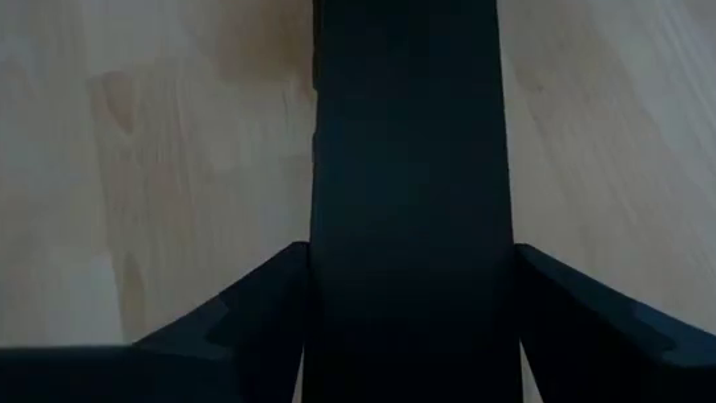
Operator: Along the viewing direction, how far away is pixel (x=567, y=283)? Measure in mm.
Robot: Pixel (x=567, y=283) sits about 81 millimetres away.
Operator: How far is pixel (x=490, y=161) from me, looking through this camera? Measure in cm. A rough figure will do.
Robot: Close to 10 centimetres.
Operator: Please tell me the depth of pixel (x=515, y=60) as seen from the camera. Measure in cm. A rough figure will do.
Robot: Depth: 18 centimetres.
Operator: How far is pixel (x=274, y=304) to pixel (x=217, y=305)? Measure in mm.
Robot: 9 millimetres
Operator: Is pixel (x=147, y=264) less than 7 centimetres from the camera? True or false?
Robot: false
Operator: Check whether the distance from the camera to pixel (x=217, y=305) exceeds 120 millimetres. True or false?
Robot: false
